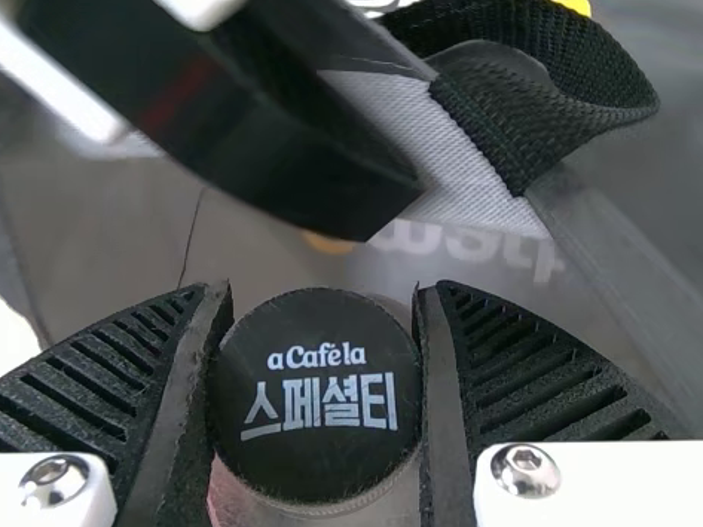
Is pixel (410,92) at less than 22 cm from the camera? yes
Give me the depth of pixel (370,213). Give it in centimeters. around 14.1 cm
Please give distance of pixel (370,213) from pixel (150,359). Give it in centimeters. around 6.6 cm
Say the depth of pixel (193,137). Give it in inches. around 4.5 in
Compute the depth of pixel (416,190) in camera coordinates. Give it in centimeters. around 14.3 cm
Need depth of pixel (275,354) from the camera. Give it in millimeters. around 101 mm
